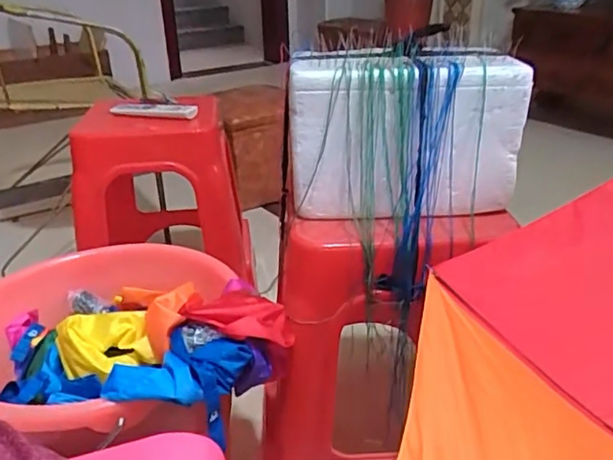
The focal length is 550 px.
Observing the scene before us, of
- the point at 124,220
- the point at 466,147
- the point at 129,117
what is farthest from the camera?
the point at 124,220

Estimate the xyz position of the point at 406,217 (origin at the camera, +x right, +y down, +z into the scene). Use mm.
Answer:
(116, -15, 635)

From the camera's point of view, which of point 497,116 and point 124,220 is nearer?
point 497,116

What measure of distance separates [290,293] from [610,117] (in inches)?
65.39

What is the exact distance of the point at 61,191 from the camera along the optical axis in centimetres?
190.9

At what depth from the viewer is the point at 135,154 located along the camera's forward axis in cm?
108.8

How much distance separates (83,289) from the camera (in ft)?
2.877

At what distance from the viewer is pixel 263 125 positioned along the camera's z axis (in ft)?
5.334

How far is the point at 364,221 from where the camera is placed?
66.8cm

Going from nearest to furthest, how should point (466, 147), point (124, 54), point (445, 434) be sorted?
point (445, 434), point (466, 147), point (124, 54)

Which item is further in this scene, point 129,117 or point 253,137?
point 253,137

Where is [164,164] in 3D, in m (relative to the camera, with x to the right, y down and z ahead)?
(-0.277, -0.128, 1.068)

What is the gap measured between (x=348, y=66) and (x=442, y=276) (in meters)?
0.263

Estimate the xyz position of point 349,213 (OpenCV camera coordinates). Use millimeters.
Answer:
(53, -20, 676)

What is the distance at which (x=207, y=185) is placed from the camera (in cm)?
115.9

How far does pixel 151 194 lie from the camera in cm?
177.0

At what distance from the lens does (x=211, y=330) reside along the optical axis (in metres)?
0.632

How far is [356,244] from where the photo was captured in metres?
0.633

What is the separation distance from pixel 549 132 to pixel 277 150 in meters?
0.860

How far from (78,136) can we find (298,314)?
0.662 metres

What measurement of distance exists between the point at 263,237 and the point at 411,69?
107.4cm

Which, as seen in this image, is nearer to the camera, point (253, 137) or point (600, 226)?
point (600, 226)

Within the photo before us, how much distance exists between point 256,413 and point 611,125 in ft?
5.289
